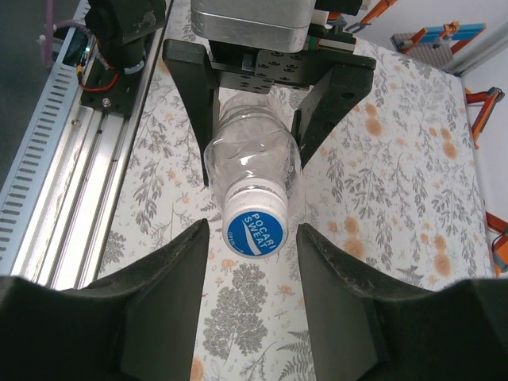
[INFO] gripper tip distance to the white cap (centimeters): 1.6
